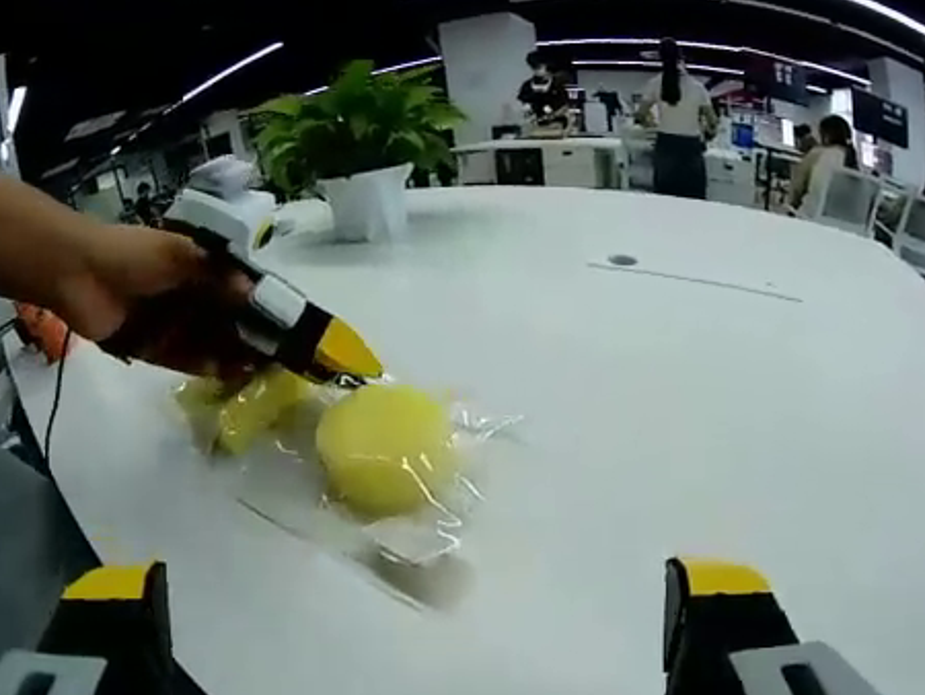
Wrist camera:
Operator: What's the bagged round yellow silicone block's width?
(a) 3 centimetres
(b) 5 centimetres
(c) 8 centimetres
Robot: c
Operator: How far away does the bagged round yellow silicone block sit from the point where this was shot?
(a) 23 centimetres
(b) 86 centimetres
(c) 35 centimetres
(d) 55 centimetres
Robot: a
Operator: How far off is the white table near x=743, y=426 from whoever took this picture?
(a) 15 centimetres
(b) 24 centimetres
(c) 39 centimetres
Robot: b
